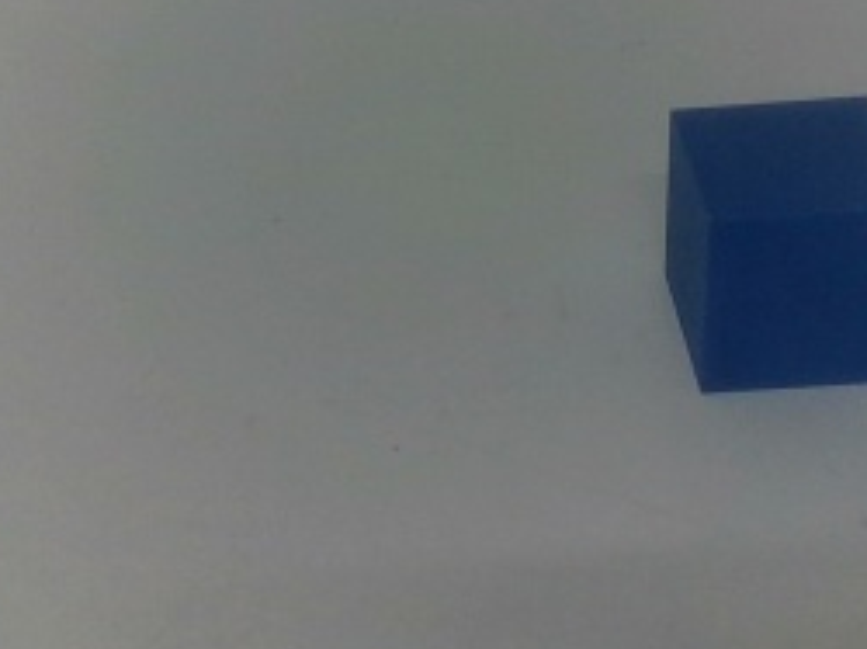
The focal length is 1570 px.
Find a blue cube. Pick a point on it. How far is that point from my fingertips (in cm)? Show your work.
Where the fingertips would meet: pixel (450, 573), depth ~ 11.9 cm
Blue cube: pixel (802, 209), depth ~ 34.9 cm
Ahead = object depth - fingertip depth = 34.9 - 11.9 = 23.0 cm
Right of the fingertips ~ 8.6 cm
Down from the fingertips ~ -2.1 cm
Total distance = sqrt(ahead**2 + right**2 + down**2) = sqrt(23.0**2 + 8.6**2 + (-2.1)**2) = 24.6 cm
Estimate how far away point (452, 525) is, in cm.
34.1
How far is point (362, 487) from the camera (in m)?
0.352
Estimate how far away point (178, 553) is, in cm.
33.9
